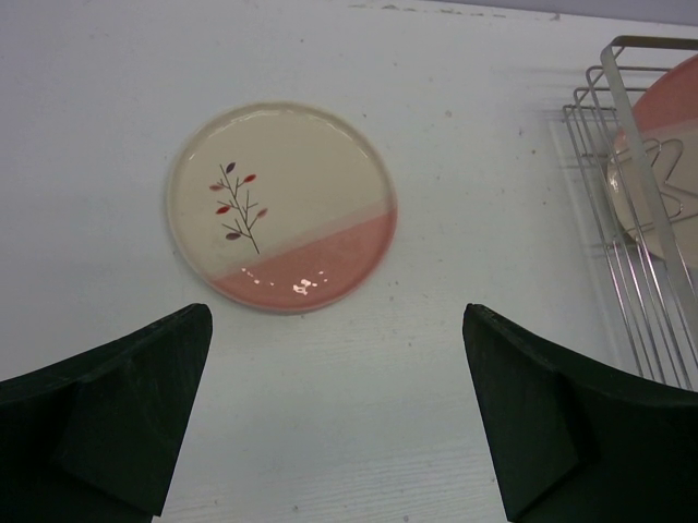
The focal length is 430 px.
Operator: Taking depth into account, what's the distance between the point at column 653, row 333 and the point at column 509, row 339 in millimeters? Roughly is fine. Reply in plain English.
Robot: A straight line from the point at column 653, row 333 to the point at column 509, row 339 would be 441 mm long.
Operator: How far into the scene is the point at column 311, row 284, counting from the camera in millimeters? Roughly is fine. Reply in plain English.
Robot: The camera sees the point at column 311, row 284 at a depth of 376 mm.
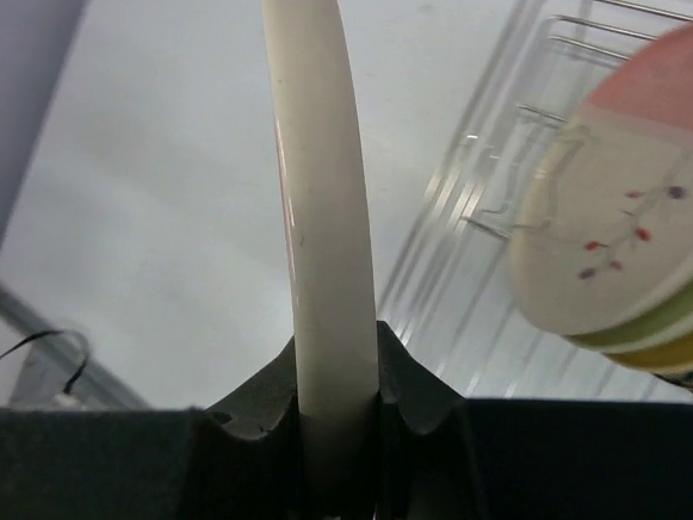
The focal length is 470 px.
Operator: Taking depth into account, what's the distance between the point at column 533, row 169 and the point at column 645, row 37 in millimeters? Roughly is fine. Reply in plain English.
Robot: A straight line from the point at column 533, row 169 to the point at column 645, row 37 would be 139 mm long.
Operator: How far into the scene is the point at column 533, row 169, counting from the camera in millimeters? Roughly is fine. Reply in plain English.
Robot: The camera sees the point at column 533, row 169 at a depth of 425 mm.
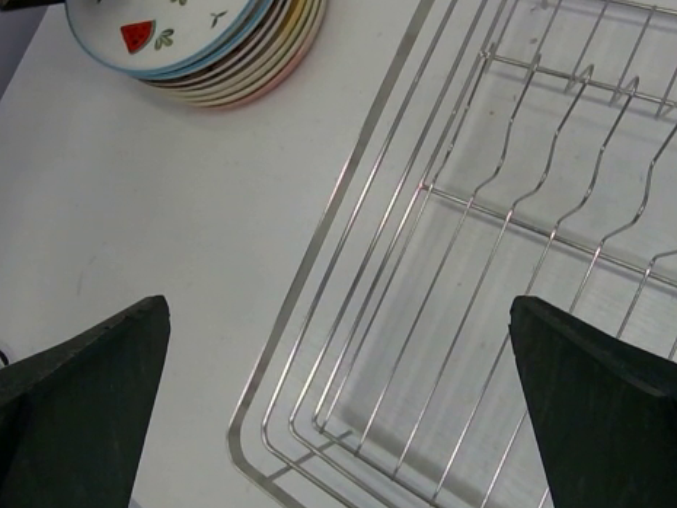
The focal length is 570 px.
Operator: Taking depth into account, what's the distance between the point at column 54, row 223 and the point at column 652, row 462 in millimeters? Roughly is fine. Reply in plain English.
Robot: A straight line from the point at column 54, row 223 to the point at column 652, row 462 would be 627 mm long.
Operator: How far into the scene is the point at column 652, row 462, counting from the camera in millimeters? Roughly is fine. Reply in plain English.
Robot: The camera sees the point at column 652, row 462 at a depth of 82 mm.
